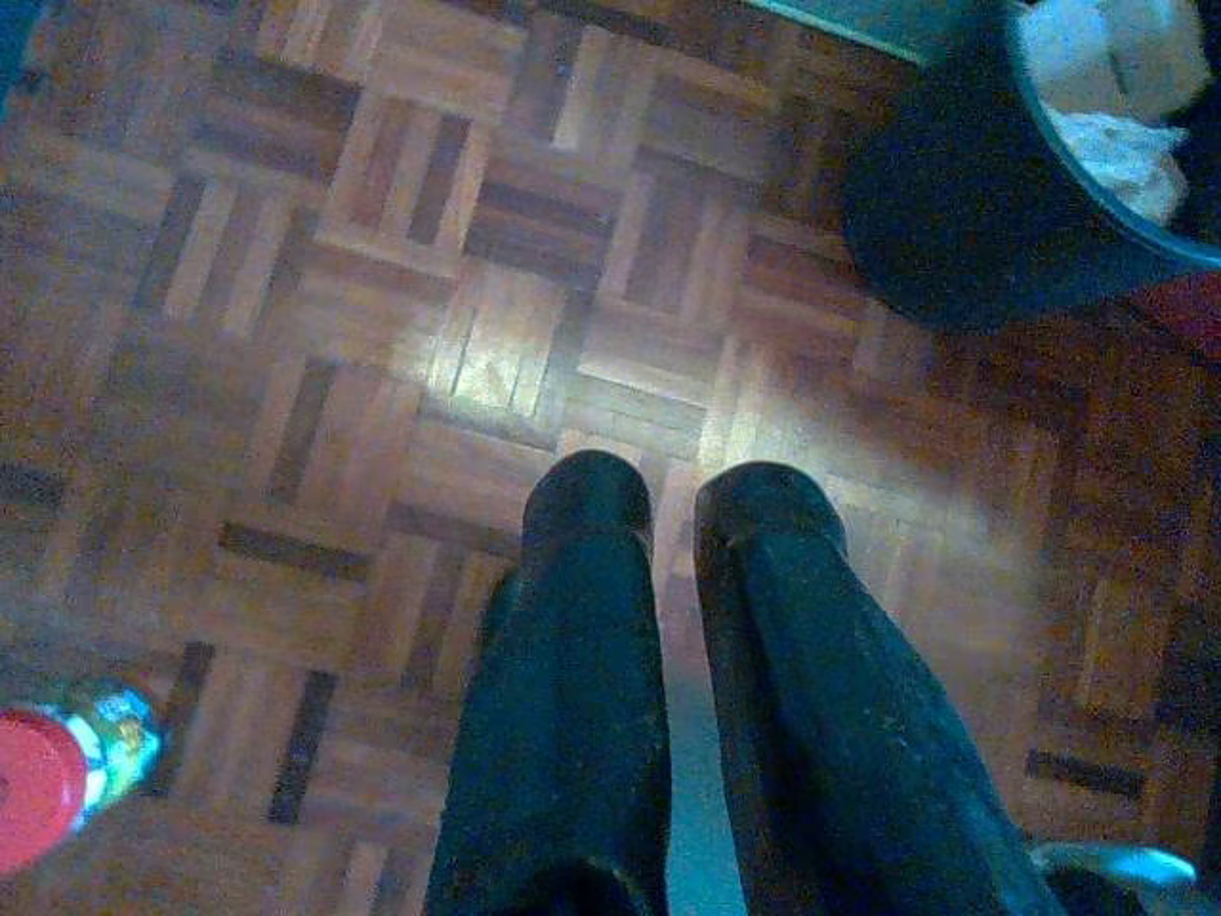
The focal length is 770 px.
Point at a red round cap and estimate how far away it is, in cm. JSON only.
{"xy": [44, 771], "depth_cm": 46.9}
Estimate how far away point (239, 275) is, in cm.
63.8
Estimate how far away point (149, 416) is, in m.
0.607
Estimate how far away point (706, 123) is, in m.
0.719
